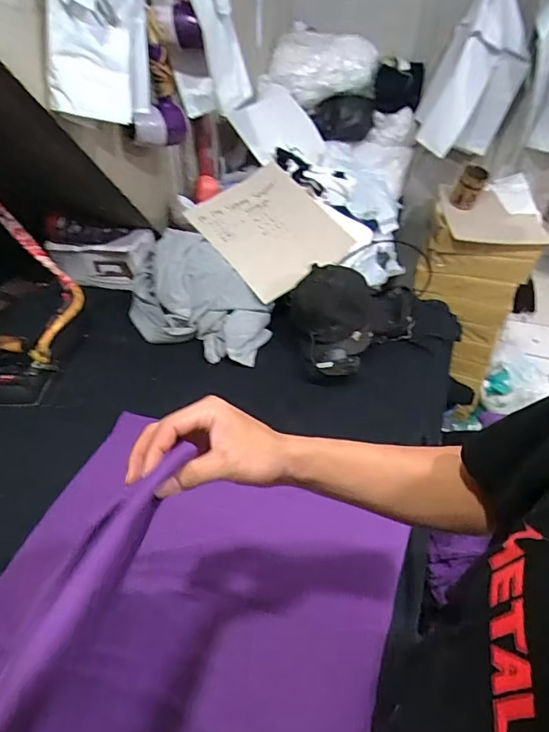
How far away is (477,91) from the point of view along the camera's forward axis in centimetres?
137.3

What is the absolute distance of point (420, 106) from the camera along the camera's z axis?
1.498 m

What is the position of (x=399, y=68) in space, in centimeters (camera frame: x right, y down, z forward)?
(40.7, -96.6, 155.5)

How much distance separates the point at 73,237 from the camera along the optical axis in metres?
1.153

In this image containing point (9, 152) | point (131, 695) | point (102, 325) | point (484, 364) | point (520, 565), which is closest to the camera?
point (520, 565)

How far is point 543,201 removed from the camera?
155.7cm

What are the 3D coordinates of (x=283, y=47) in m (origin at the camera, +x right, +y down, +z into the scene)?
(0.028, -0.972, 1.464)

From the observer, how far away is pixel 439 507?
1.487 feet

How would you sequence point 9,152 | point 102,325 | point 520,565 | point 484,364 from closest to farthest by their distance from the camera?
point 520,565 → point 9,152 → point 102,325 → point 484,364

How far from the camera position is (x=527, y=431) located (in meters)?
0.358

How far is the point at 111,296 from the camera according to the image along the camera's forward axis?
112.7 centimetres

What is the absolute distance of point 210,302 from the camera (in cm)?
103.1

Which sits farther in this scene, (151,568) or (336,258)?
(336,258)

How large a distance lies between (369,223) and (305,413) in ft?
1.764

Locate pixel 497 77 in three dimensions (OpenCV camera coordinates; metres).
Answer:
(0.646, -0.833, 1.386)

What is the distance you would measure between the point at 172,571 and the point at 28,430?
0.421 m

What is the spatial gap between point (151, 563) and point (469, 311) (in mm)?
1353

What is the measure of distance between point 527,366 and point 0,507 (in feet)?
6.102

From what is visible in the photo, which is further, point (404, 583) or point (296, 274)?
point (296, 274)

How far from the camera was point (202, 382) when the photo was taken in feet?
3.269

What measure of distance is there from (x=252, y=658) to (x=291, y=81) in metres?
1.506

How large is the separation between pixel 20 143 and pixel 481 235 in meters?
1.252

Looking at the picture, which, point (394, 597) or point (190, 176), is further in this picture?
point (190, 176)
